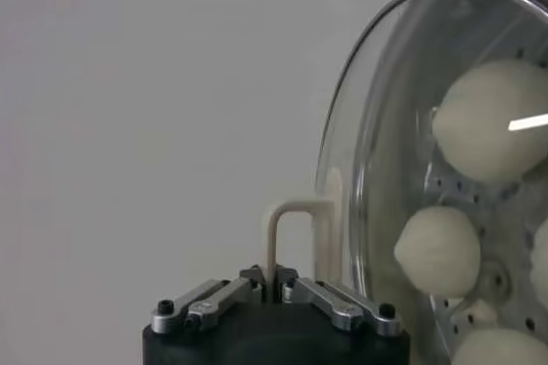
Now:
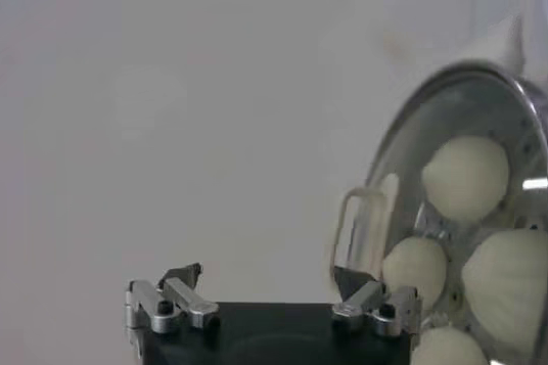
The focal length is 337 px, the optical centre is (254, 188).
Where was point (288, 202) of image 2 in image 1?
[268, 187]
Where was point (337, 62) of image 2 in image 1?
[292, 12]
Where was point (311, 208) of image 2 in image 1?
[295, 188]
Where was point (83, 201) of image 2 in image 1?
[30, 236]
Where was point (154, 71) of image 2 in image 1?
[78, 65]
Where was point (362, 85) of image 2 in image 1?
[326, 33]
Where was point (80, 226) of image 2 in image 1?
[34, 265]
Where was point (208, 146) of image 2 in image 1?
[161, 142]
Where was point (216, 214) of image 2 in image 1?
[188, 217]
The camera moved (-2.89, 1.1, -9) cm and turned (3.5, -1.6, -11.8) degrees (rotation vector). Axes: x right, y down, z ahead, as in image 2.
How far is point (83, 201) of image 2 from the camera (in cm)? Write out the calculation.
Same point in image 1: (30, 236)
Lens distortion: small
Without the rotation = (30, 236) rotated by (-3.5, 1.6, 11.8) degrees = (35, 210)
Shift in x = 35 − 83 = -48 px
Pixels from centre = 35 − 254 = -219 px
Depth = (focal length × move right − pixels from centre × move ahead) / shift = (337 × (-2.89) − (-219) × (-9)) / (-48) = (-973.93 − 1971) / (-48) = -2944.93 / (-48) = 61.4 cm
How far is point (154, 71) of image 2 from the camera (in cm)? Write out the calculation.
Same point in image 1: (78, 65)
Lens distortion: small
Without the rotation = (78, 65) rotated by (-3.5, 1.6, 11.8) degrees = (119, 58)
Shift in x = 119 − 154 = -35 px
Pixels from centre = 119 − 254 = -135 px
Depth = (focal length × move right − pixels from centre × move ahead) / shift = (337 × (-2.89) − (-135) × (-9)) / (-35) = (-973.93 − 1215) / (-35) = -2188.93 / (-35) = 62.5 cm
